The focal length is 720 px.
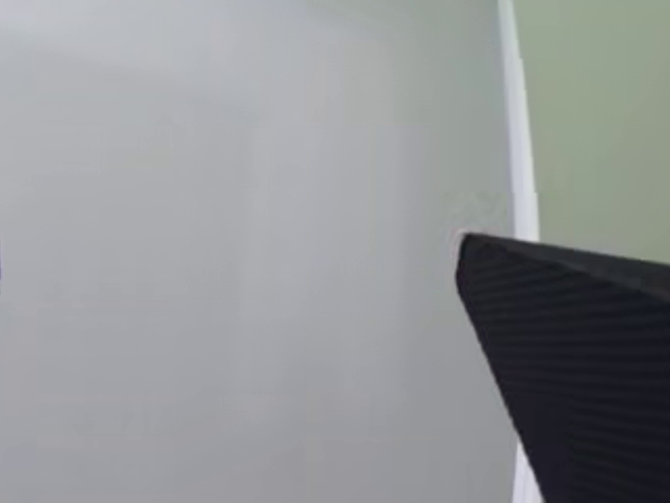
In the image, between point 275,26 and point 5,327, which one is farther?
point 275,26

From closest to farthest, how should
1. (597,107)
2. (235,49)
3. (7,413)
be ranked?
(7,413) < (235,49) < (597,107)

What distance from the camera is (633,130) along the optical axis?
36.77 inches

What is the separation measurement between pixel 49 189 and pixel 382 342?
0.32 m

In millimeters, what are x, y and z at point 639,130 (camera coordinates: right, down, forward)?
(432, -147, 943)

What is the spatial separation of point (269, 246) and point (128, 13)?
24.5 cm

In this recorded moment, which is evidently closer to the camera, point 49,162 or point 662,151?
point 49,162

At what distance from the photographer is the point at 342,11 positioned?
724 mm

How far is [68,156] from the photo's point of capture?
0.55 m

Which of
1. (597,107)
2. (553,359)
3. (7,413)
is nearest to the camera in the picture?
(553,359)

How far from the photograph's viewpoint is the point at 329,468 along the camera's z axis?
61.7 cm

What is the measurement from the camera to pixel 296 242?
64.1 cm

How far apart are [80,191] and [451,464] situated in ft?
1.39

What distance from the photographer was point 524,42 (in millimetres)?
859

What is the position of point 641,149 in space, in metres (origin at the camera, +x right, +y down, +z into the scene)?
(0.429, -0.120, 0.934)

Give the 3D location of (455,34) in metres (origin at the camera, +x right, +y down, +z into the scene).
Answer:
(0.143, -0.244, 0.797)

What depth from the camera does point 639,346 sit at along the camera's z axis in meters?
0.07

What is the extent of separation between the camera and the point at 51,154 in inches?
21.49

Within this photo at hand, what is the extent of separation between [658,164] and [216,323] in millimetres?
680

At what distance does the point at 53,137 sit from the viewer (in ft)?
1.80

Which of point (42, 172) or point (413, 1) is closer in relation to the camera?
point (42, 172)

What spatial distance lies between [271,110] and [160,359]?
25.1 centimetres

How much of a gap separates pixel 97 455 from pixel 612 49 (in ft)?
2.77
